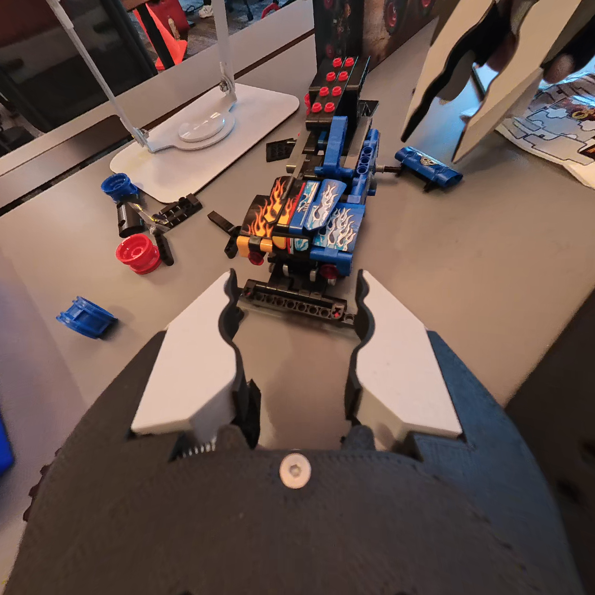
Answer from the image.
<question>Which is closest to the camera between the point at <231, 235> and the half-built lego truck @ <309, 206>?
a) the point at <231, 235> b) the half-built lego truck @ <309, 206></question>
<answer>b</answer>
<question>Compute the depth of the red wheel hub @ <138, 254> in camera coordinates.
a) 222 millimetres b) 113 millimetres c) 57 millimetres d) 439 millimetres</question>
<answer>a</answer>
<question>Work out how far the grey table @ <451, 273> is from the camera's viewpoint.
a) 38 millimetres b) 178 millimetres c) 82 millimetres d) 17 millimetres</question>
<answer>b</answer>
